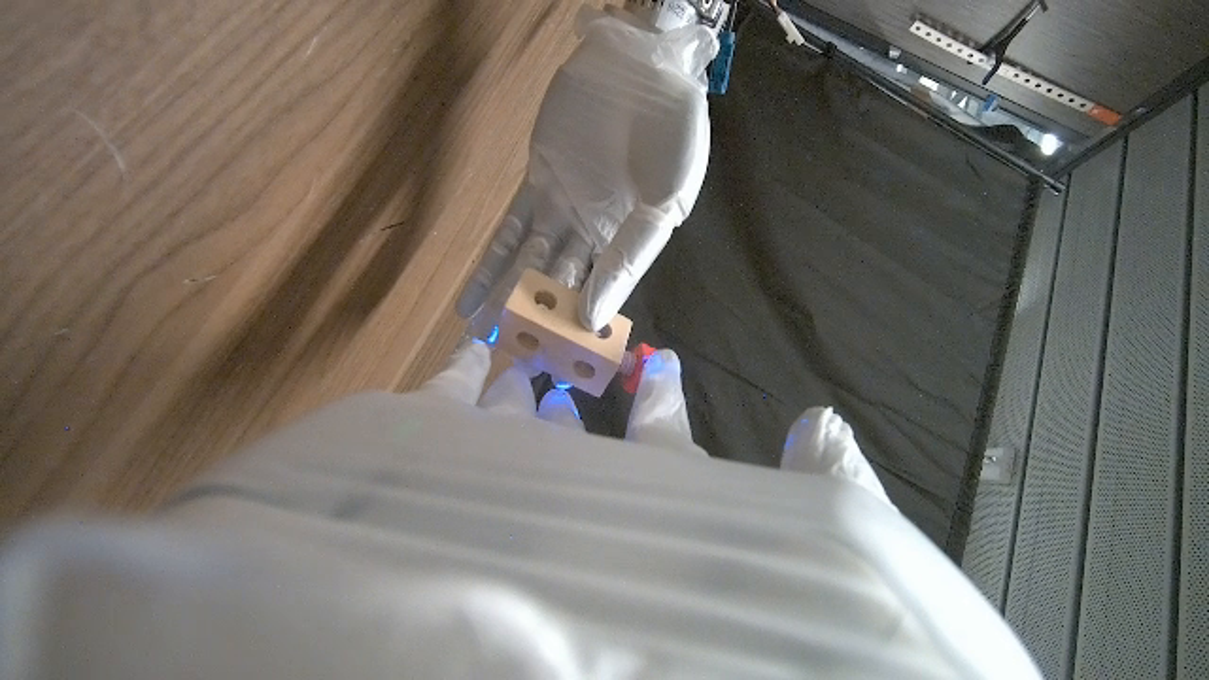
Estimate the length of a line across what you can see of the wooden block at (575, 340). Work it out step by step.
Real size ≈ 6.3 cm
Opposite edges: (507, 305), (619, 363)
Size in pixels = √((619 − 507)² + (363 − 305)²) = 126 px
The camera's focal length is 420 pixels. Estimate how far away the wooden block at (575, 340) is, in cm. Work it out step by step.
Depth = focal length × real size / size in pixels = 420 × 6.3 / 126 = 21.0 cm
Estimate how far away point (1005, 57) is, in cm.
155.4
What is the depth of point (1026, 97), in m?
1.635
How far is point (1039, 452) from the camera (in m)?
1.373
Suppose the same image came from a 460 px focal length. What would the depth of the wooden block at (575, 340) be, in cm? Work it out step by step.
Depth = focal length × real size / size in pixels = 460 × 6.3 / 126 = 23.0 cm
